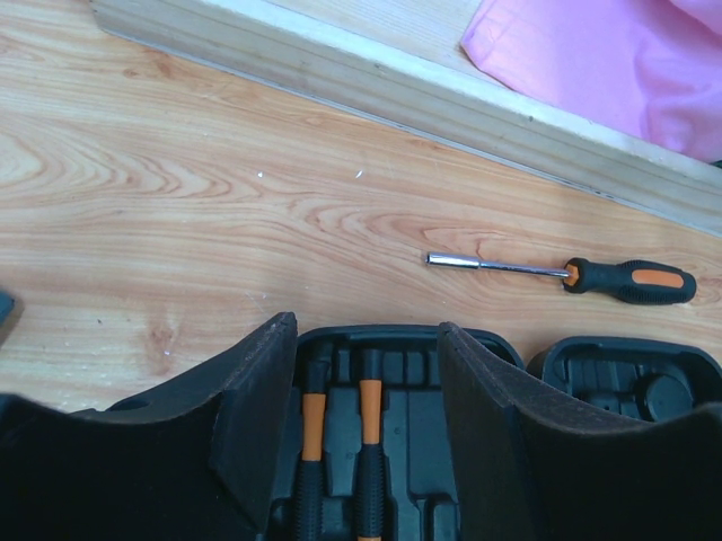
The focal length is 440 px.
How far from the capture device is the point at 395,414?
0.229 meters

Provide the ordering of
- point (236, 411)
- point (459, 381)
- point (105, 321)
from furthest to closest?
point (105, 321) → point (459, 381) → point (236, 411)

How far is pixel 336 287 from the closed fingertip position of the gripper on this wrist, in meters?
0.120

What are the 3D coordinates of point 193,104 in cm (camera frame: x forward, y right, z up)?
(27.7, -11.1, 10.8)

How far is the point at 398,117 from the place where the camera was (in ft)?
0.987

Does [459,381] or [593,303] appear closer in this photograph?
[459,381]

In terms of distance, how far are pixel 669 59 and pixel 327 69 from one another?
29.5 cm

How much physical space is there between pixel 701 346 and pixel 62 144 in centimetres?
45.1

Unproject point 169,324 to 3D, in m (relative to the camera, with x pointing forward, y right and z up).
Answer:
(0.237, -0.107, -0.027)

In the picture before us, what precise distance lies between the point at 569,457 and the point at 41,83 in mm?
326

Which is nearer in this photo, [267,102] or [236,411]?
[236,411]

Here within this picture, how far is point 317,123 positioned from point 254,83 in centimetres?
4.9

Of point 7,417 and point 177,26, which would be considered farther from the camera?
point 177,26

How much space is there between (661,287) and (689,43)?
8.52 inches

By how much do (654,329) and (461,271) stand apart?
0.157 m

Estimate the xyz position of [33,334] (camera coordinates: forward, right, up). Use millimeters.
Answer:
(219, -169, -30)

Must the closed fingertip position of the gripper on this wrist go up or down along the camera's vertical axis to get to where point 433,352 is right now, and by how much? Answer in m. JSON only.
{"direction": "down", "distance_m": 0.027}

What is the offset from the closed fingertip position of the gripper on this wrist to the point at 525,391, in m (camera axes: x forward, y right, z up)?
(-0.063, 0.032, -0.005)

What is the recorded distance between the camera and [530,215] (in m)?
0.321

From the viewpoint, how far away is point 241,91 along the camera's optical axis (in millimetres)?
289

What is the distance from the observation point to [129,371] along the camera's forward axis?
0.225 meters

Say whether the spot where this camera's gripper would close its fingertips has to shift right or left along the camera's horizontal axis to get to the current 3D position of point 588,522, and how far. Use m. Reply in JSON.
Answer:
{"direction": "right", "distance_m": 0.028}

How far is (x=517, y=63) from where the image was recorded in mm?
349

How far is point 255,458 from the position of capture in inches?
3.84

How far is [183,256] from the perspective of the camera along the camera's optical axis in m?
0.249

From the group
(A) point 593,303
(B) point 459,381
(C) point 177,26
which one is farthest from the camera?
(A) point 593,303

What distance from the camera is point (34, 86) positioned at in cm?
25.4
